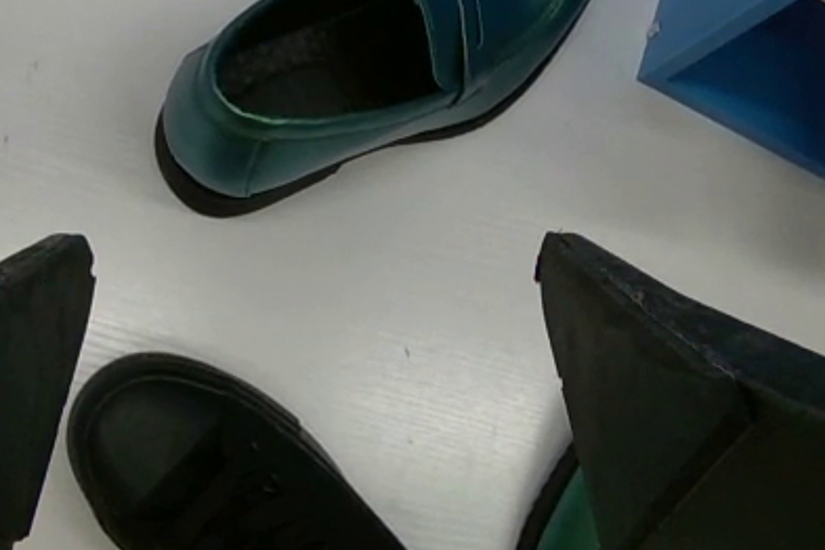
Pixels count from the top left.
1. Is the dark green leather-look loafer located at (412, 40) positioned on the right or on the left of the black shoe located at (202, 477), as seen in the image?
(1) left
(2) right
2
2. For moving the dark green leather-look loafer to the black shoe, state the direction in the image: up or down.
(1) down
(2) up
1
